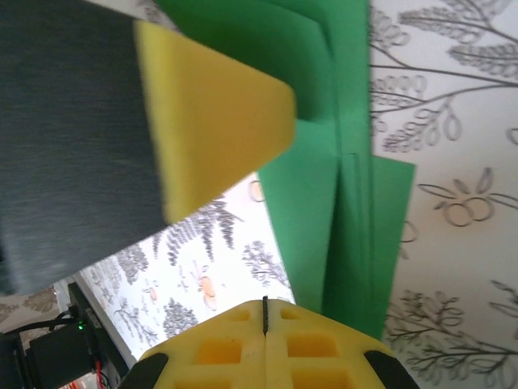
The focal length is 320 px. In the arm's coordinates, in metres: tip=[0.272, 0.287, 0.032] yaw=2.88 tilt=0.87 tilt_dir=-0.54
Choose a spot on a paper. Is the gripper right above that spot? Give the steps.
Paper: at (324, 194)
Where the gripper would land: (302, 294)
Gap right in the image ≈ 0.007 m
Gap up in the image ≈ 0.035 m
Image right, in the arm's axes = (cos(yaw), sin(yaw)) = (cos(2.88), sin(2.88)) = (-0.966, 0.259)
Image up, in the arm's axes = (-sin(yaw), cos(yaw)) = (-0.259, -0.966)
Move = gap right × image right + gap up × image up = 0.007 × (-0.966, 0.259) + 0.035 × (-0.259, -0.966) = (-0.016, -0.032) m
Goal = tip + move = (0.272, 0.287) + (-0.016, -0.032) = (0.256, 0.255) m
Distance to move = √((-0.016)² + (-0.032)²) = 0.036 m
Lined up (within 0.02 m)? 0.036 ≥ 0.02, so no
